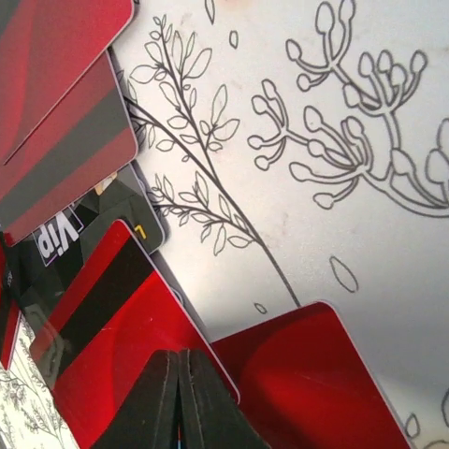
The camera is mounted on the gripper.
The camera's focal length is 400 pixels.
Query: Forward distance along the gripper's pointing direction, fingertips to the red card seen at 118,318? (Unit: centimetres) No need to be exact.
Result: 2
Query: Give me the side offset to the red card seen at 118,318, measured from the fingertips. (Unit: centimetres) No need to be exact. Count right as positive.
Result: -2
